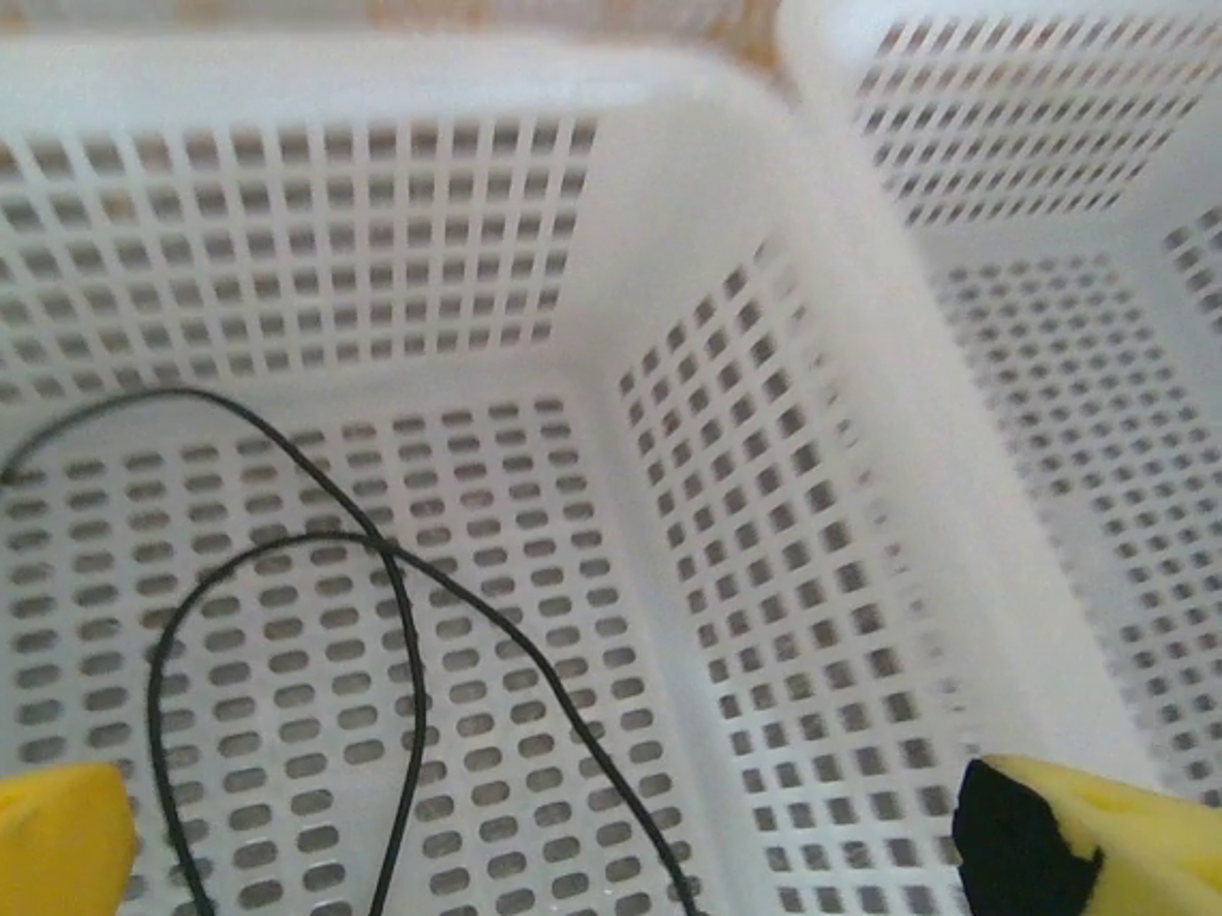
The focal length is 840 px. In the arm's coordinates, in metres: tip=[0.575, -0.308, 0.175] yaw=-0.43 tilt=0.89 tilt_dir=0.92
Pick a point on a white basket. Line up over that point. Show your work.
White basket: pixel (544, 285)
Where the gripper would land: (405, 830)
Offset right in the image: about 0.030 m
Offset up in the image: about 0.152 m
Image right, in the arm's axes = (cos(yaw), sin(yaw)) = (cos(-0.43), sin(-0.43)) = (0.909, -0.417)
Image up, in the arm's axes = (-sin(yaw), cos(yaw)) = (0.417, 0.909)
Move = offset right * image right + offset up * image up = 0.030 * (0.909, -0.417) + 0.152 * (0.417, 0.909) = (0.091, 0.126) m
Target = tip + move = (0.575, -0.308) + (0.091, 0.126) = (0.666, -0.182) m
Length of the move = sqrt(0.091^2 + 0.126^2) = 0.155 m
Lined up before moving (within 0.02 m)? 0.155 >= 0.02, so no
